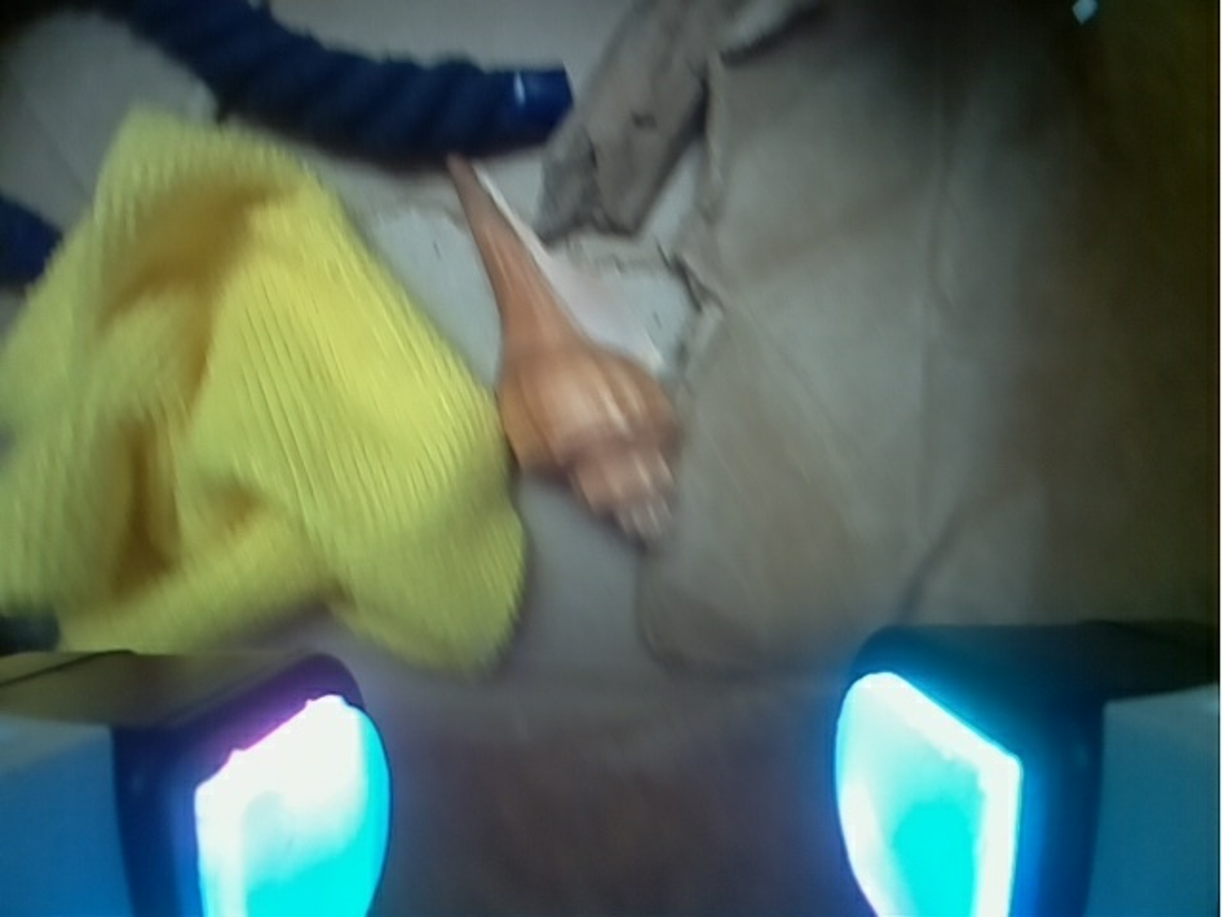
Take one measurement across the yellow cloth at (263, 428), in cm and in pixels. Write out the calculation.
Physical size ~ 7.9 cm
Endpoints: (253, 627), (279, 152)
Size in pixels = sqrt((279 - 253)**2 + (627 - 152)**2) = 476 px
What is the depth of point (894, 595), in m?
0.125
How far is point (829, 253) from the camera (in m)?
0.125
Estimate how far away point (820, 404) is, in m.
0.126
